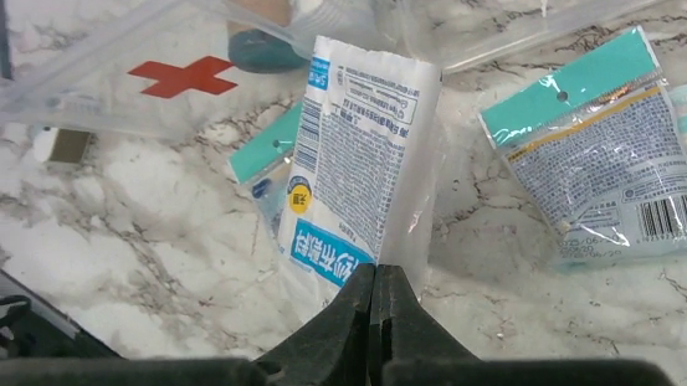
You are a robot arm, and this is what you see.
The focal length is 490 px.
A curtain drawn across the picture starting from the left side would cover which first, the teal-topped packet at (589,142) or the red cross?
the red cross
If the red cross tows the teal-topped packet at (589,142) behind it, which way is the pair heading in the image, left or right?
left
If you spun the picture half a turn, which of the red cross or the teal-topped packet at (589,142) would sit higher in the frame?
the teal-topped packet
